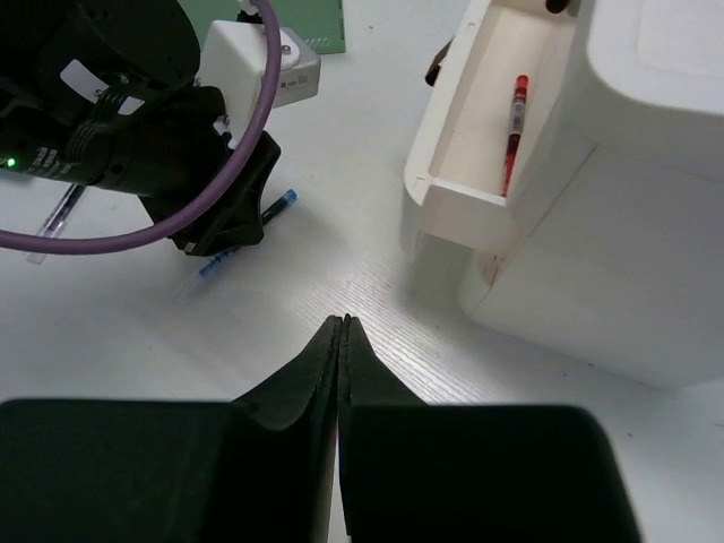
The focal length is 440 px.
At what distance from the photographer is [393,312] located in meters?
0.37

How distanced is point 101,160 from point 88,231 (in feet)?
0.70

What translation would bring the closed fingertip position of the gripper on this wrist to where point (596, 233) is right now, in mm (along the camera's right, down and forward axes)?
(112, -37, 48)

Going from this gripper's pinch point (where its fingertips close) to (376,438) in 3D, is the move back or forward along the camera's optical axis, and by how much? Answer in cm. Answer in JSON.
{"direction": "back", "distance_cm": 11.7}

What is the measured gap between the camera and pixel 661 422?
33.3cm

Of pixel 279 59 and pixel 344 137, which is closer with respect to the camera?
pixel 279 59

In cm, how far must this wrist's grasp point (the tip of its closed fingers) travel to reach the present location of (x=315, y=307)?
22.6

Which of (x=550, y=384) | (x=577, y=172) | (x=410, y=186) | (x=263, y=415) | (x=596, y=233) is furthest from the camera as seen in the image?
(x=550, y=384)

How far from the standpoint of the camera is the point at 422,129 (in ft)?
0.83

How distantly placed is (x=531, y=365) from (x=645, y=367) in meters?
0.08

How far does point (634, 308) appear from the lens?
24.2 centimetres

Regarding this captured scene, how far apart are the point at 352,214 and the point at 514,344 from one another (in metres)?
0.18

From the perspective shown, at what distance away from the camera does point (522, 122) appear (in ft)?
1.05

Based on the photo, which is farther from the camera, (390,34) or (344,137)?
(390,34)

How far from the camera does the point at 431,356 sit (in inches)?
14.00

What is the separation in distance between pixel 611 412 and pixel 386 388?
322 millimetres

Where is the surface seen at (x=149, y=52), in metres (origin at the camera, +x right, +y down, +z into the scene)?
(-0.085, -0.090, 0.176)

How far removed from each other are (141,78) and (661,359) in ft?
1.09

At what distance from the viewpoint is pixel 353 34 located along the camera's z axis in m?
0.48

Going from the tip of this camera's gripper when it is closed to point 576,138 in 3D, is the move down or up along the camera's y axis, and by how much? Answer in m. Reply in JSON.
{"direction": "up", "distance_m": 0.067}

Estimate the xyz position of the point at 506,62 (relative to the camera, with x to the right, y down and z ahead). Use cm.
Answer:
(11.4, -17.1, 34.9)

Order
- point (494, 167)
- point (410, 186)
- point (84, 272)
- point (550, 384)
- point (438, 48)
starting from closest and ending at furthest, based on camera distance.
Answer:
point (410, 186), point (494, 167), point (550, 384), point (84, 272), point (438, 48)

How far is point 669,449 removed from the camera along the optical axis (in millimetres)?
326

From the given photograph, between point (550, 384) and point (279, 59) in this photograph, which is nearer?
point (279, 59)

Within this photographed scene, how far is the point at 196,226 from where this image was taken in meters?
0.30

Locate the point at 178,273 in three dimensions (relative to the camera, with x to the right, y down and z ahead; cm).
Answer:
(-16.2, -0.4, 38.7)

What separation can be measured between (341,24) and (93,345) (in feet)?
1.25
